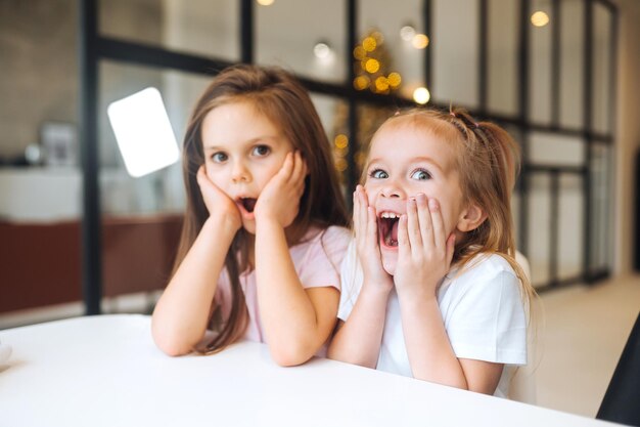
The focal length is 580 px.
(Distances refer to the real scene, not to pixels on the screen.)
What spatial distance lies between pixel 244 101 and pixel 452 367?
0.54 m

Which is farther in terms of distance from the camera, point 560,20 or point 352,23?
point 560,20

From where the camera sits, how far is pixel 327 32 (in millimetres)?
3201

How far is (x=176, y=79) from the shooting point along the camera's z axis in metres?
2.41

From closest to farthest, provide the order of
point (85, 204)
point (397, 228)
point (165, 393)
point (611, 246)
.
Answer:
point (165, 393)
point (397, 228)
point (85, 204)
point (611, 246)

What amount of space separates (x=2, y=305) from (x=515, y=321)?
325cm

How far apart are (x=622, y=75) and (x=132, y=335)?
6366 millimetres

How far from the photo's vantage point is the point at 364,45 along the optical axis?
3.39 meters

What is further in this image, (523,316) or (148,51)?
(148,51)

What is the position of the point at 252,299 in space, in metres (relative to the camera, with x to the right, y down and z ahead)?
(-0.13, 0.16, 1.07)

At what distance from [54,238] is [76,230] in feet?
0.45

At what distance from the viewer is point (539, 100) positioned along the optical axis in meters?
4.98

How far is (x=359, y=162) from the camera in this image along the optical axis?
328 cm

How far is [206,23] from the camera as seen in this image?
8.52 feet

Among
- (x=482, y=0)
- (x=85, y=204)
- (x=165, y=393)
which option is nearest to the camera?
(x=165, y=393)

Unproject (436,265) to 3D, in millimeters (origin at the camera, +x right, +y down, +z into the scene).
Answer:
(152, 68, 754)

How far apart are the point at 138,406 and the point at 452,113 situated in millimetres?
584

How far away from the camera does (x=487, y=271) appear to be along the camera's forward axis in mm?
762

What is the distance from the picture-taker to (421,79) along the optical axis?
3.86 meters

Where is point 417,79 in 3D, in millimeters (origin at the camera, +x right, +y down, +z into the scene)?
(647, -887, 3822)

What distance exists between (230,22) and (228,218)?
6.48 ft

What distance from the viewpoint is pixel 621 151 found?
6.17 metres

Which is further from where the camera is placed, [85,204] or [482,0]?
[482,0]
